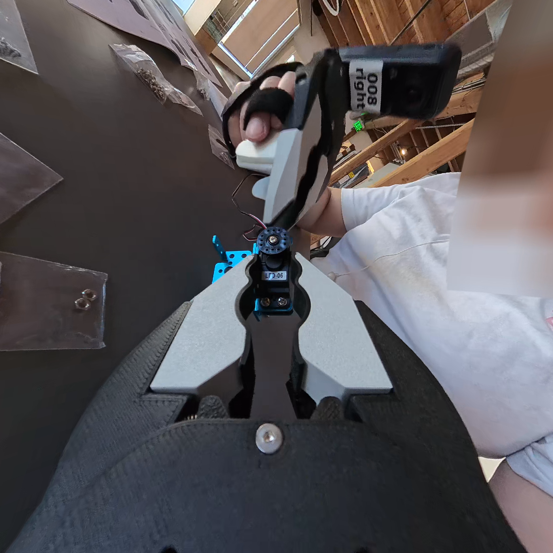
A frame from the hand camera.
Of pixel (47,443) and pixel (51,22), the lower depth value goes to pixel (47,443).
Measured from the camera, the farther of pixel (10,309) and pixel (214,213) is pixel (214,213).
Pixel (525,460) lies at roughly twenty-two centimetres from the camera.
Along the camera's viewing axis, pixel (407,58) is seventeen centimetres out.
Pixel (324,120) sits nineteen centimetres from the camera.
